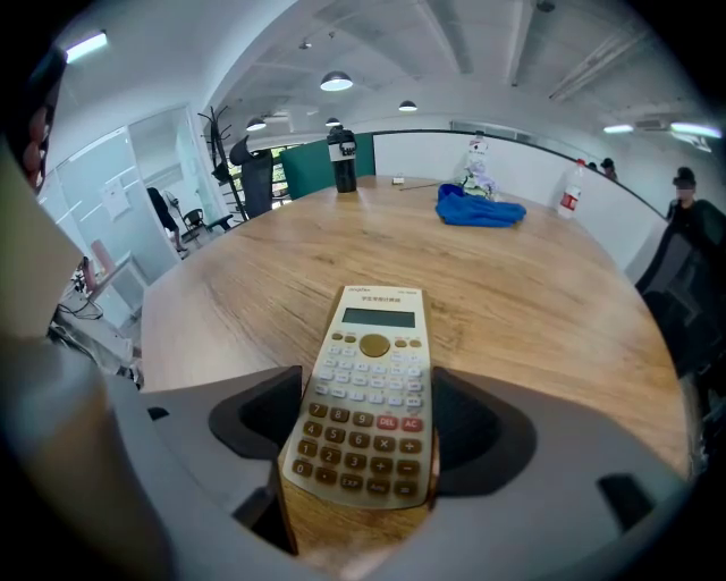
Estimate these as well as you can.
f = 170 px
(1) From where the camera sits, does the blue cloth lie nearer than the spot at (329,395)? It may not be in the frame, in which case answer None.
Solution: nope
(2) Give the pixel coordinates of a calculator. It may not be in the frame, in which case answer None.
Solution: (371,390)
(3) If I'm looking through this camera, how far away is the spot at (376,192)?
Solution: 49.7 centimetres
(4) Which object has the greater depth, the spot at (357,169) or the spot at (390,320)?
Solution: the spot at (357,169)
